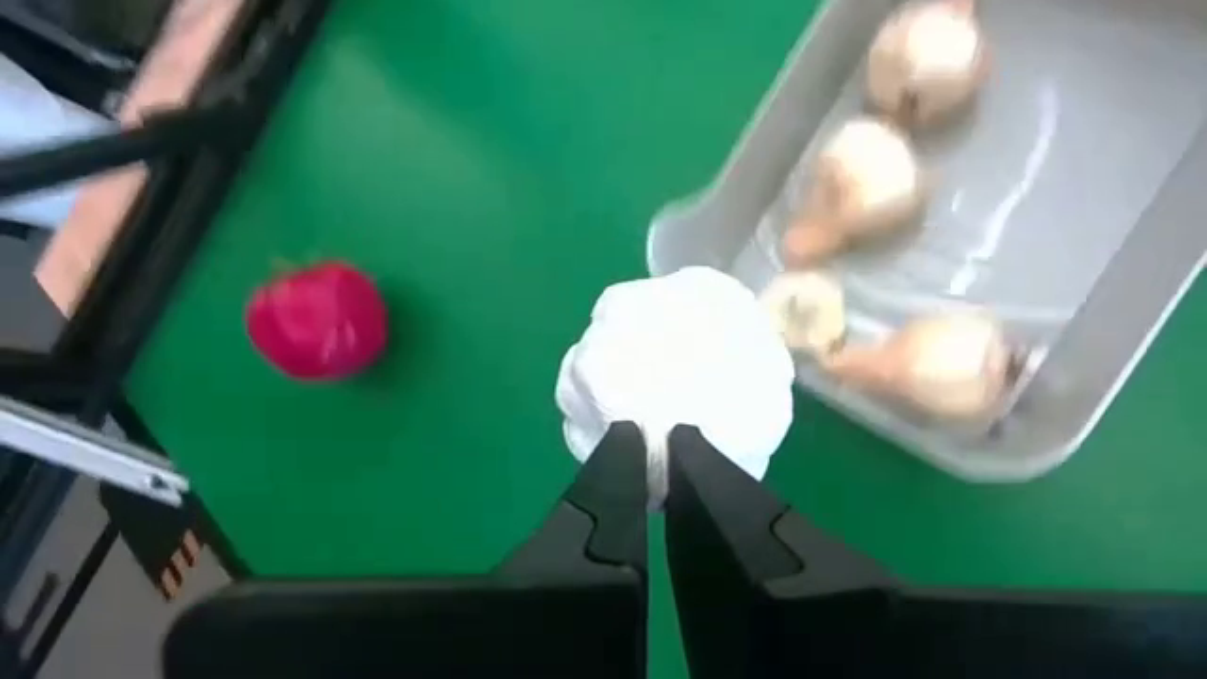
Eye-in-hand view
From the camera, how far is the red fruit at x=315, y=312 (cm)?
Around 30.7 cm.

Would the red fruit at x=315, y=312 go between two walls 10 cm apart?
Yep

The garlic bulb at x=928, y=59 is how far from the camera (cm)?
It's 22.2 cm away.

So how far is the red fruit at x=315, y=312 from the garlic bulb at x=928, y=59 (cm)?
29.1 cm

